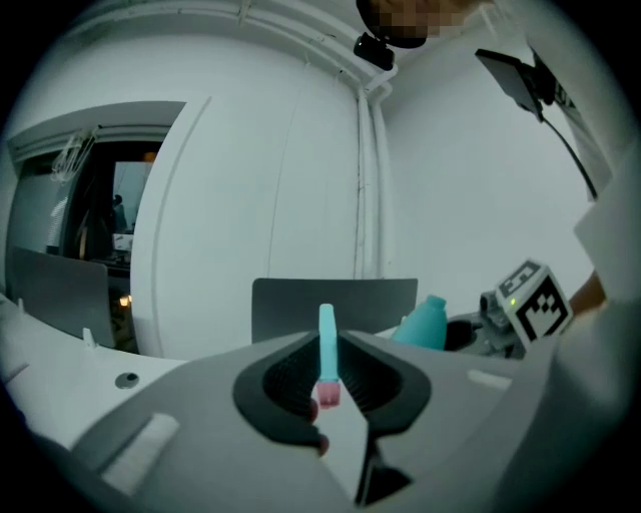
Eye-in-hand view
Depth ordering question: the spot at x=339, y=359 in front of the spot at x=308, y=196 relative to the camera? Answer yes or no.
Yes
What's the camera depth reading for the spot at x=181, y=268? (in cm)
42.9
Estimate the distance between the camera and the spot at x=400, y=215. (in cm)
101.7
What depth would a depth sensor at the camera report for the spot at x=436, y=209? (in cm)
80.6
What's the distance from my viewpoint to the spot at x=259, y=217? (in cm)
59.4
